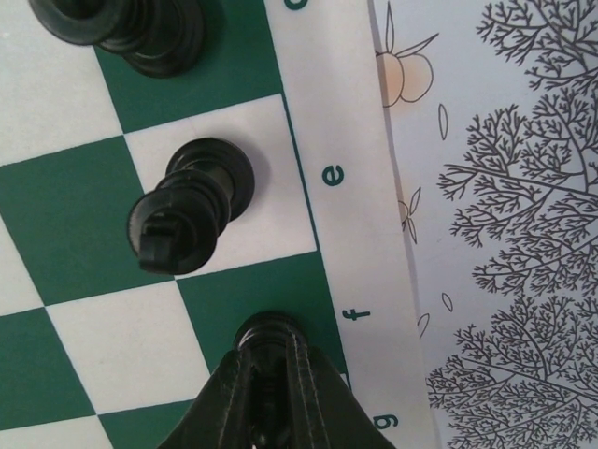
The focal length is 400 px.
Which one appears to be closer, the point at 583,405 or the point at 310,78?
the point at 310,78

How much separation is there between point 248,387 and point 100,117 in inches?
2.62

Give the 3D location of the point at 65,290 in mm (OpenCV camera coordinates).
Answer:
(-61, 17, 99)

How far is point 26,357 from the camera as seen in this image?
105 mm

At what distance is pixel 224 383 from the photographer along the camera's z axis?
7.2 centimetres

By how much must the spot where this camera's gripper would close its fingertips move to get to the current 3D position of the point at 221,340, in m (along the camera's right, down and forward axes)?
(-0.015, -0.004, 0.010)

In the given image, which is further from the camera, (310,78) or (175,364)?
(175,364)

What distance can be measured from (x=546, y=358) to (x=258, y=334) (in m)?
0.077

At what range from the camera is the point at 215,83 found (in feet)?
0.278

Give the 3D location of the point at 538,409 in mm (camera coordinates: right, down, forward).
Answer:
(67, 52, 117)

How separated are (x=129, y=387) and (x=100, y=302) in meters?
0.028

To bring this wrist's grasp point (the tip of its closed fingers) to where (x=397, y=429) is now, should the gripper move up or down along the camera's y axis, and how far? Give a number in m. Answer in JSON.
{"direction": "down", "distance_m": 0.024}

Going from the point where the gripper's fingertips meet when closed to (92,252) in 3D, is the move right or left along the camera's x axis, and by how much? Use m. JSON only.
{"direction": "left", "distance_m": 0.046}

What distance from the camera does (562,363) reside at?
0.112 m

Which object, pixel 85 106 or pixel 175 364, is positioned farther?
pixel 175 364

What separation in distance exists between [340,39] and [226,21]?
2.4 centimetres

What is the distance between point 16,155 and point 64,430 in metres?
0.082

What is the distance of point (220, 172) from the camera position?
0.261ft

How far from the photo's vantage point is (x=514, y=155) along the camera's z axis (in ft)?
0.306

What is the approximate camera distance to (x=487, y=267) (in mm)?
102

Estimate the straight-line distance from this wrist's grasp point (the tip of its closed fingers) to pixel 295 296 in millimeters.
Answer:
19

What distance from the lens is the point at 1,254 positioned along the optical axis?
9.5 centimetres

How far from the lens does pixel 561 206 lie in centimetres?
9.8

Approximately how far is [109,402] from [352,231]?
8.5 cm

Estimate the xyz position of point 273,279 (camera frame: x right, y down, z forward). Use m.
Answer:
(-0.007, 0.014, 0.100)
